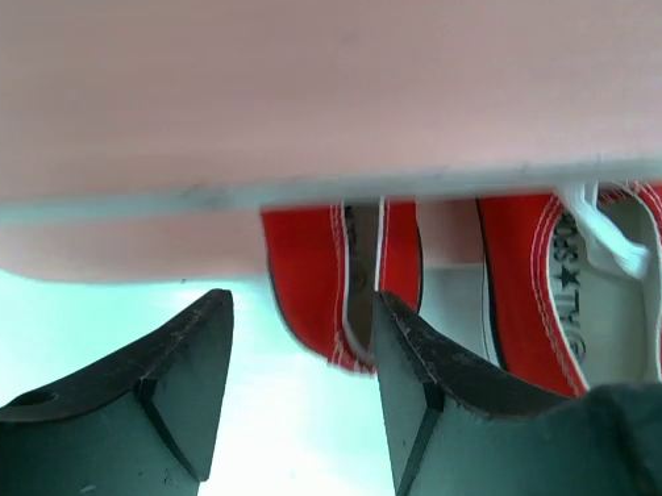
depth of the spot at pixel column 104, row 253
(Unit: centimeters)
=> 25.4cm
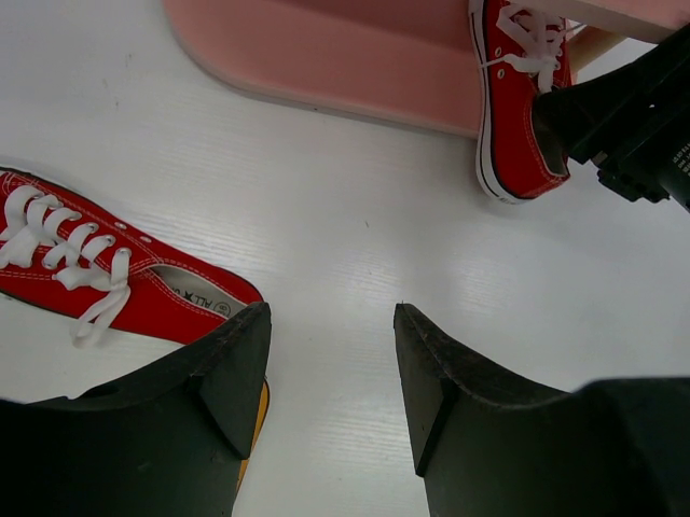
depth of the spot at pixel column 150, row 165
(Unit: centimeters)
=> 34.2cm
